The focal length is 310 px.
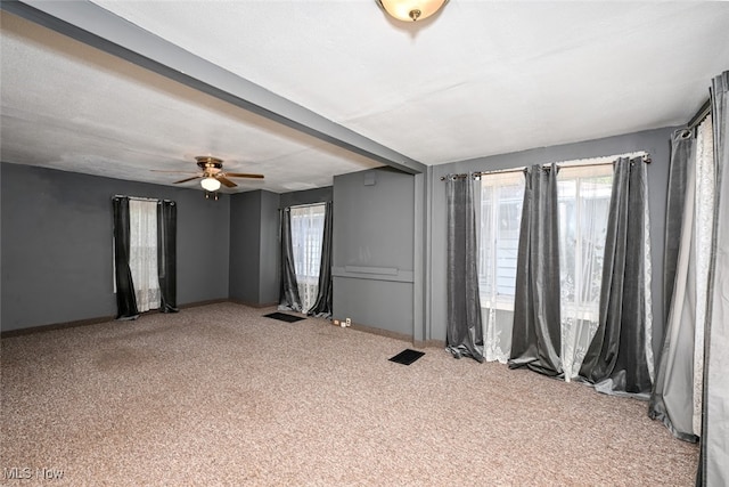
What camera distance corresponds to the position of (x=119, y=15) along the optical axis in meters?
1.40

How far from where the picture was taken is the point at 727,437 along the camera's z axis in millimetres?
1447

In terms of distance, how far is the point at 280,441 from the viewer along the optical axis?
2.05 metres

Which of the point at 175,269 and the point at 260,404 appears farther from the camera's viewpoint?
the point at 175,269

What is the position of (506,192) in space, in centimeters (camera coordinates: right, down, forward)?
(161, -58, 348)

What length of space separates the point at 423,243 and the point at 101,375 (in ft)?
12.2

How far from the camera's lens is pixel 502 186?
11.5 ft

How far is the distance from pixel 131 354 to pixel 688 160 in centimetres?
577

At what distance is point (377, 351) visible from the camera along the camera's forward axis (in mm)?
3773

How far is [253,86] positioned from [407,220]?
265cm

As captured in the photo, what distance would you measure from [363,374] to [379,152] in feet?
7.48

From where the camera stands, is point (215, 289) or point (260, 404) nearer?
point (260, 404)

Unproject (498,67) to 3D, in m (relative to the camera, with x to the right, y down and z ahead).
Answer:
(0.79, -1.03, 1.81)

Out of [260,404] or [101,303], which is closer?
[260,404]

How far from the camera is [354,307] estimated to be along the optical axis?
15.6 feet

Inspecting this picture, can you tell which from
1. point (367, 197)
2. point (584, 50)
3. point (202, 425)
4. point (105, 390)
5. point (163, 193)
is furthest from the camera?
point (163, 193)

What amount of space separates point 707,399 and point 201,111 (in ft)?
12.2

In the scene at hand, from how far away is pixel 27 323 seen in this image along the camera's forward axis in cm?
434

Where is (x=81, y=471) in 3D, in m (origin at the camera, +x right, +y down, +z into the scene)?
(-1.64, 1.32, 1.78)

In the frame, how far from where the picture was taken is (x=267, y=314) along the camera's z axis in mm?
5715

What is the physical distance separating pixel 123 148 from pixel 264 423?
339 cm

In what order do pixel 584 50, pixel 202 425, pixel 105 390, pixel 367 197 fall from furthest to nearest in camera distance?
pixel 367 197
pixel 105 390
pixel 202 425
pixel 584 50

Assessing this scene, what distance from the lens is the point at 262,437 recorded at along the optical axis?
210 cm
